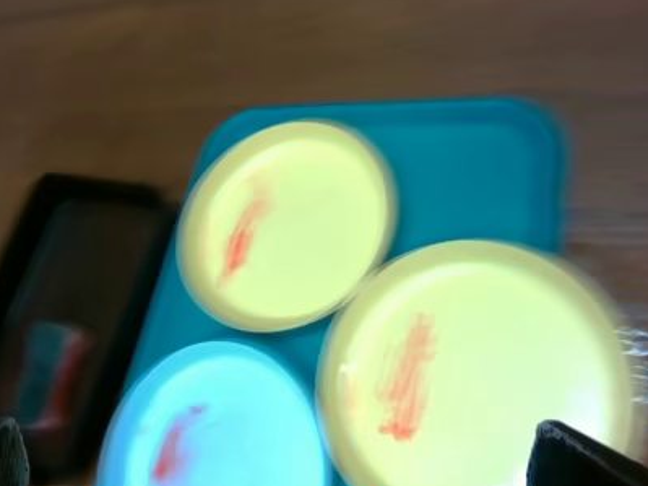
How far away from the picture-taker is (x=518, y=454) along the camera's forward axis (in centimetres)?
31.8

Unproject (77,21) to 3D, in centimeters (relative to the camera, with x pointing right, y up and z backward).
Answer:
(-33.6, 30.1, -69.1)

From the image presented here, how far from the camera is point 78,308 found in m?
0.49

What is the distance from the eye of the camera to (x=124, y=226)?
50.5cm

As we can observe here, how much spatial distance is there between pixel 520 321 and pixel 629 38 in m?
0.23

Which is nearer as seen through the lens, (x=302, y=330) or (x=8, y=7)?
(x=302, y=330)

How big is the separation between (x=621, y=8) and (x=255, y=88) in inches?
12.24

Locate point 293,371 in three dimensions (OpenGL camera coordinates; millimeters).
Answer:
(-23, -95, -387)

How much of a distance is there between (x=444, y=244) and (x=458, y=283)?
2.8cm

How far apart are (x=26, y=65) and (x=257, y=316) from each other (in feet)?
1.79

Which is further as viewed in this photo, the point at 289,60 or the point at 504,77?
the point at 289,60

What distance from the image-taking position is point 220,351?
407 millimetres

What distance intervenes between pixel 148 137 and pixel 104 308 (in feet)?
0.62

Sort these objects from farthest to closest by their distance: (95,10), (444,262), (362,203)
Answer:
(95,10), (362,203), (444,262)

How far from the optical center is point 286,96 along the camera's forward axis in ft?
1.66

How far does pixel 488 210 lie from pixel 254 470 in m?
0.25

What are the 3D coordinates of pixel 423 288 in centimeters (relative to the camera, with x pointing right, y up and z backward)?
(6.7, -3.1, -37.0)

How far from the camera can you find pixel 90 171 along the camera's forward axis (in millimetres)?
563

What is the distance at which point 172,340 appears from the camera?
1.432 feet

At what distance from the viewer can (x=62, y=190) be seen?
536 mm

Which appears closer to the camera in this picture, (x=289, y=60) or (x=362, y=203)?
(x=362, y=203)

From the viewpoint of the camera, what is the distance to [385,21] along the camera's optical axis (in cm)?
49.9

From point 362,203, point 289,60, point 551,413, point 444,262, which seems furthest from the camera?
point 289,60
